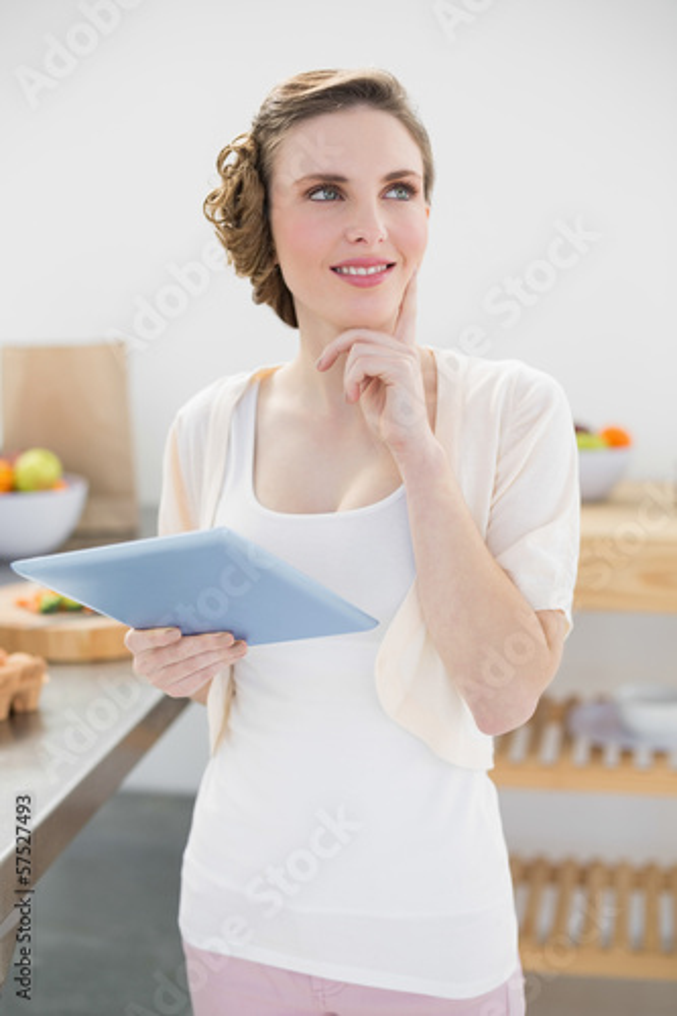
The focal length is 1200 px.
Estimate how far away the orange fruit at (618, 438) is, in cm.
205.5
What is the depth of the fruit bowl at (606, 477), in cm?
202.9
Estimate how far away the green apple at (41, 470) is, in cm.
205.5
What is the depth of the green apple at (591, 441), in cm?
202.1
